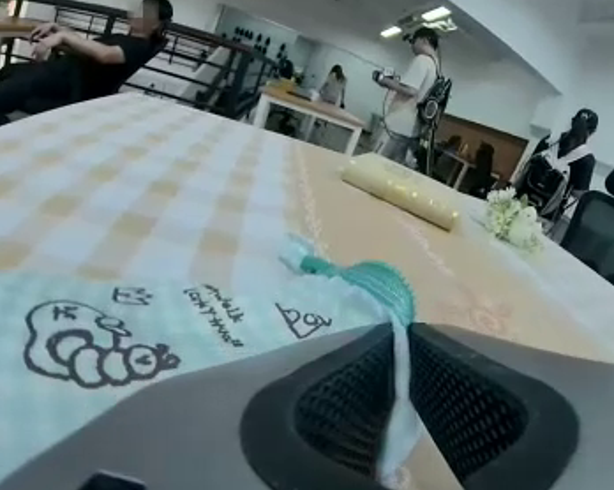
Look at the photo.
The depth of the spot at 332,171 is 50 cm.
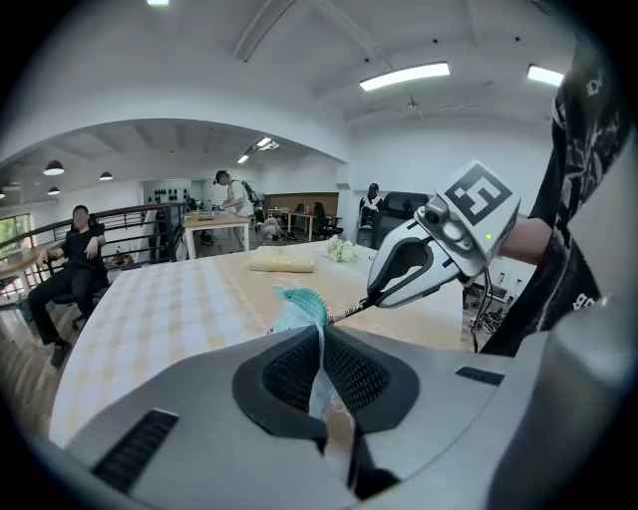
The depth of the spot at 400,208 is 107 cm.
